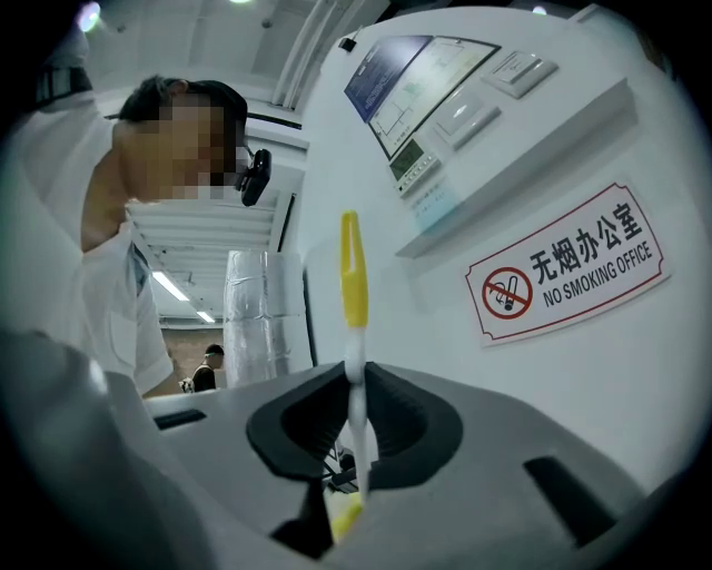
The point at (265, 234) appears at a camera distance of 196cm.
The distance from the camera to the brush stem at (354, 369) is 10cm.
From where the picture was taken, the point at (406, 212) is about 26cm away.
From the lens, the point at (336, 178) is about 62cm away.
The z-distance from the camera to the point at (246, 224) is 171cm.
The Euclidean distance from the brush stem at (354, 369) to the point at (336, 178) measures 71cm.
